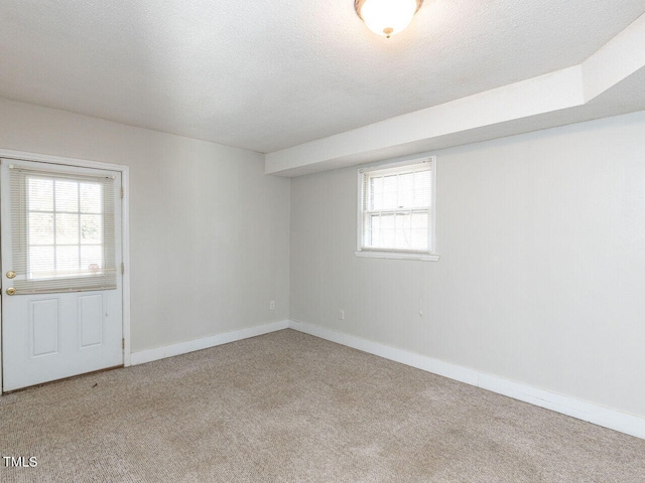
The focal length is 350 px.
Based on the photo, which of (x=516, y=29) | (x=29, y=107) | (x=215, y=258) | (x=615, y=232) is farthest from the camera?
(x=215, y=258)

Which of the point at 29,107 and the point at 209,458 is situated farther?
the point at 29,107

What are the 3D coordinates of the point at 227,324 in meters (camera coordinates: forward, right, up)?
(4.65, -1.27, -1.11)

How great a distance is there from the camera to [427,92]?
2842mm

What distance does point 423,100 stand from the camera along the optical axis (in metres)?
3.01

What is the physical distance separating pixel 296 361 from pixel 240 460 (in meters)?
1.75

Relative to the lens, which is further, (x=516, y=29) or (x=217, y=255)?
(x=217, y=255)

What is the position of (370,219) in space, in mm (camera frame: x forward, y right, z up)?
(4375, 602, 272)

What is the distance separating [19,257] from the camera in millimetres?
3176

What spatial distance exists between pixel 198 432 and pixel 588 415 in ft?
9.76

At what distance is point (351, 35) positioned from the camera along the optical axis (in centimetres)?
205

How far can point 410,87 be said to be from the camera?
275 cm

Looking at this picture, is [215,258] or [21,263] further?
[215,258]

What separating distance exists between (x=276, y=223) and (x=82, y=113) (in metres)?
2.65

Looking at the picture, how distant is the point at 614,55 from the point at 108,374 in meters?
4.85

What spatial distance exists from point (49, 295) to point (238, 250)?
6.80 ft

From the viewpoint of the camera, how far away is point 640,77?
2.01 m

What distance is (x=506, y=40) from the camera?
82.6 inches

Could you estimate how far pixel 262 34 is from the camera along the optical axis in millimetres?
2045

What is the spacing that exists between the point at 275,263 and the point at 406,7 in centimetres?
399

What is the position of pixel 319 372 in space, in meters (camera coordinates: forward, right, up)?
(3.63, -0.03, -1.37)

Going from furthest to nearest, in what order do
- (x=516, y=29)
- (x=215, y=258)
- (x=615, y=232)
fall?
(x=215, y=258)
(x=615, y=232)
(x=516, y=29)

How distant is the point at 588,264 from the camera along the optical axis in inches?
109
